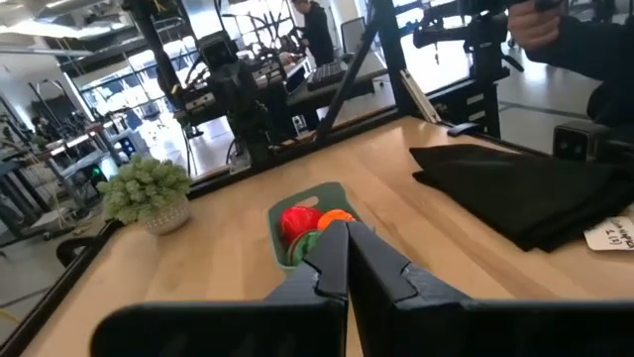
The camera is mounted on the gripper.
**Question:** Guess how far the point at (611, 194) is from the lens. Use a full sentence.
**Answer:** In camera coordinates, the point at (611, 194) has a depth of 1.0 feet.

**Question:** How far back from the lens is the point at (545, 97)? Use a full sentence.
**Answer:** The z-distance from the camera to the point at (545, 97) is 8.9 feet.

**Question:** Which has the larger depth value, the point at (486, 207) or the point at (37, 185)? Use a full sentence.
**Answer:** Of the pair the point at (486, 207) and the point at (37, 185), the one farther out is the point at (37, 185).

